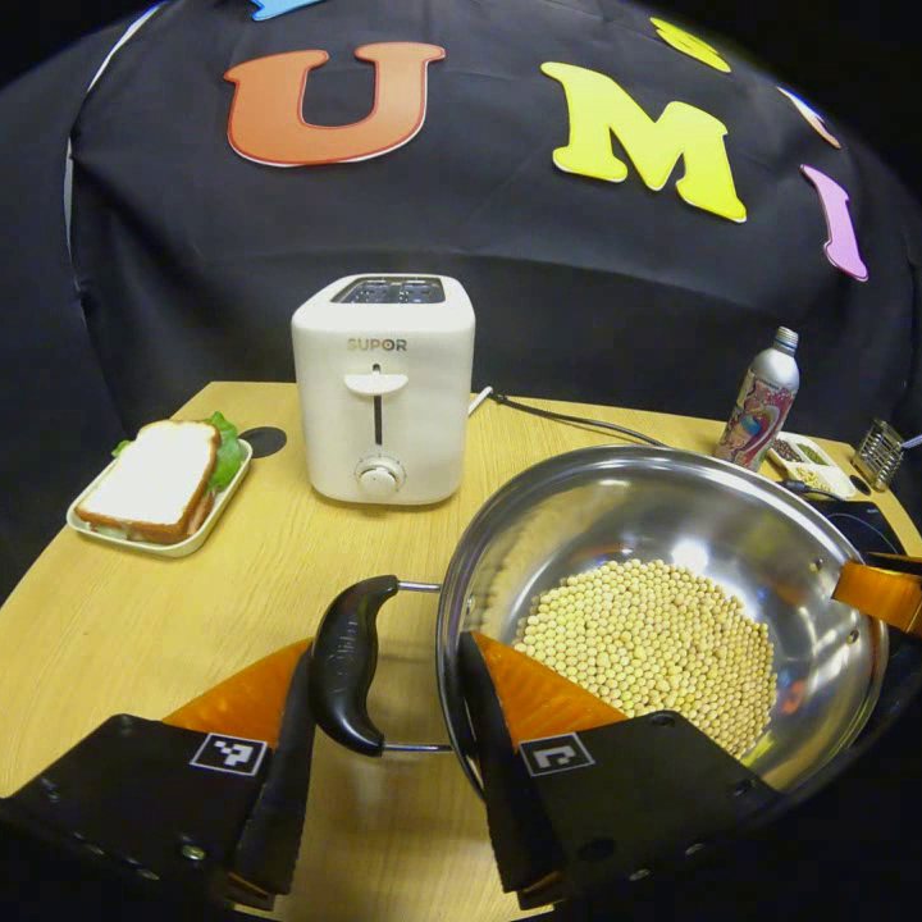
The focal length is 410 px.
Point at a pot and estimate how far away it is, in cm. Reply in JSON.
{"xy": [605, 503], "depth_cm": 22.7}
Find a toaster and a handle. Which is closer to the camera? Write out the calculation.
Toaster: pixel (383, 328), depth ≈ 22.4 cm
Handle: pixel (348, 642), depth ≈ 12.5 cm
Depths: 12.5 < 22.4
Answer: handle
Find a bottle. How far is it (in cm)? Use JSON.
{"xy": [747, 439], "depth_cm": 33.1}
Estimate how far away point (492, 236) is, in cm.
45.6
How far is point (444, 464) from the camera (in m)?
0.29
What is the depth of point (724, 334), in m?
0.48
